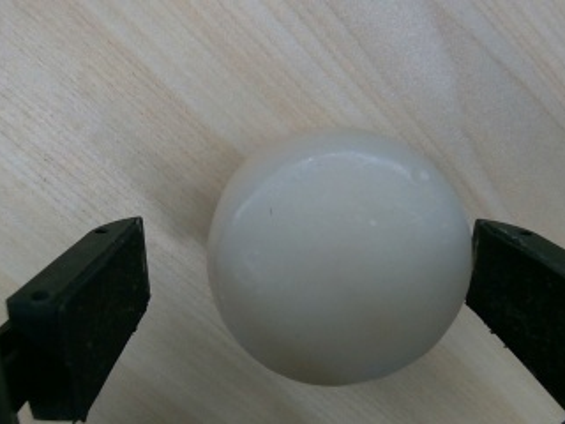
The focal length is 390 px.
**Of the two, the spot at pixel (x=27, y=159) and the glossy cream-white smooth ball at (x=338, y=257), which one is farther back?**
I think the spot at pixel (x=27, y=159).

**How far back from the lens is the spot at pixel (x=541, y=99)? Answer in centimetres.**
About 12.0 cm from the camera.

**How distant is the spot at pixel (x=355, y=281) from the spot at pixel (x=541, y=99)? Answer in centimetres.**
That's roughly 8.5 cm.

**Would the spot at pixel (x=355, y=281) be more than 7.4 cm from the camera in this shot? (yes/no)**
yes

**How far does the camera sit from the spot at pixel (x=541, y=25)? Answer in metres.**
Roughly 0.114 m from the viewpoint.

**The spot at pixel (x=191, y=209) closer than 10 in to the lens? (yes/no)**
yes

